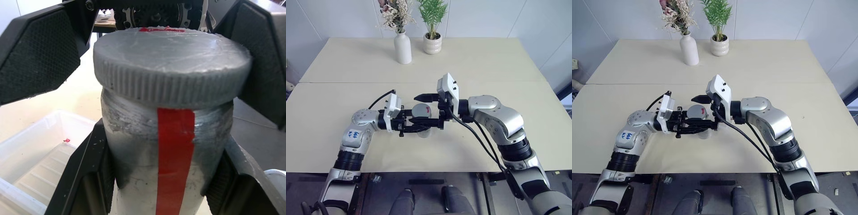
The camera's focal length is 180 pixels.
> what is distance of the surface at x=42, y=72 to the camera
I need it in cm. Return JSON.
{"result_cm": 6.4}
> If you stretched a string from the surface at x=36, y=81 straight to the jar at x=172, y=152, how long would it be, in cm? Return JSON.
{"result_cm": 5.4}
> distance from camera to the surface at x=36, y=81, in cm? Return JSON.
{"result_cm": 6.3}
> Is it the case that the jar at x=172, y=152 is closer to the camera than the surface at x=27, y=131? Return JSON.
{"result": true}
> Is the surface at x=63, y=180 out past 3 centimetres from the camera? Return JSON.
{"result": true}
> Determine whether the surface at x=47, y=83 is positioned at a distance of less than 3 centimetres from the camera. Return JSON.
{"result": false}
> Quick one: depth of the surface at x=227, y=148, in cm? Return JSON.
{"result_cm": 6.5}
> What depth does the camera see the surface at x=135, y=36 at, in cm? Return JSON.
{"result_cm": 6.5}
